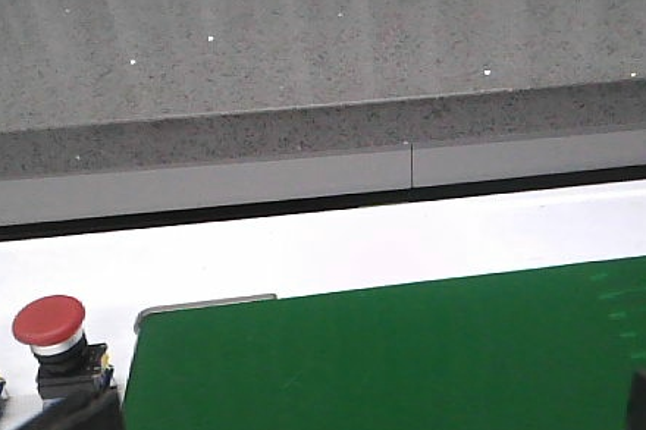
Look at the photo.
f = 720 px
Input: Is the red button at (47,322) lost if only the right half of the frame is kept?
Output: Yes.
Input: If a curtain were drawn across the photo starting from the left edge, would the red button at (47,322) be hidden before the centre is?
Output: Yes.
